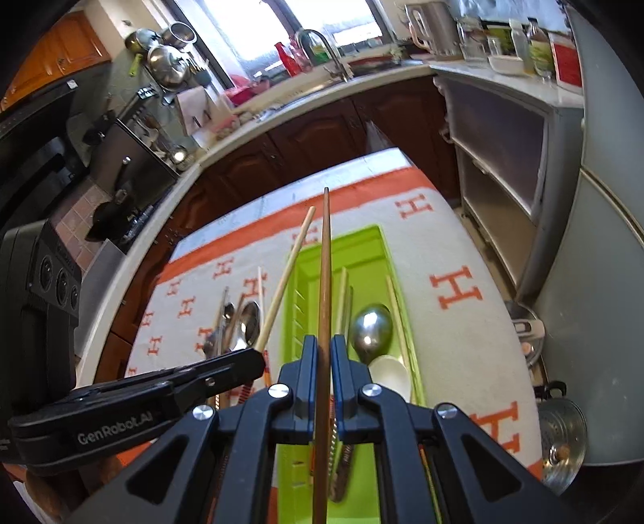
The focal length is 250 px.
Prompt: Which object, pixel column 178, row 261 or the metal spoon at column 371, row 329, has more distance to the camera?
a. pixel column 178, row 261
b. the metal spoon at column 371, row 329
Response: a. pixel column 178, row 261

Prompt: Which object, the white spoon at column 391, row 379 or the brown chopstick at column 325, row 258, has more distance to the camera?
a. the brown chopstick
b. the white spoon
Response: b. the white spoon

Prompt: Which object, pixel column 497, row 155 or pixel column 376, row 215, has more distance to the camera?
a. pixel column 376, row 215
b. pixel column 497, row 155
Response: b. pixel column 497, row 155

